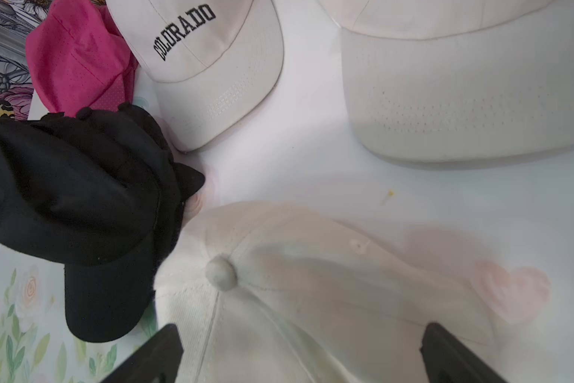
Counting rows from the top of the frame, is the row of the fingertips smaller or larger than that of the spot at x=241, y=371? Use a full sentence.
The row number is smaller for the fingertips.

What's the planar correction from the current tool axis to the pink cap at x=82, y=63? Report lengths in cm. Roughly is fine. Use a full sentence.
The alignment correction needed for the pink cap at x=82, y=63 in the gripper's own frame is 29 cm to the left and 8 cm up.

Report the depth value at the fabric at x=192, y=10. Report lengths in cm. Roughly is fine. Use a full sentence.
The fabric at x=192, y=10 lies at roughly 24 cm from the camera.

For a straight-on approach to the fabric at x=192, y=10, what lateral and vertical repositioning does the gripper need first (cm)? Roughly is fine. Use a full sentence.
In the wrist camera view, aligning the jaws with the fabric at x=192, y=10 takes a move of 10 cm to the left and 12 cm up.

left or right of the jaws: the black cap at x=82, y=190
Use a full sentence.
Measured against the claw, the black cap at x=82, y=190 lies left.

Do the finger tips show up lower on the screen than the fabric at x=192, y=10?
Yes.

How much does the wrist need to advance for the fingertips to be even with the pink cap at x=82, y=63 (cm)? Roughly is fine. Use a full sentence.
The pink cap at x=82, y=63 lies ahead of the gripper tips, along the gripper axis, by 30 cm.

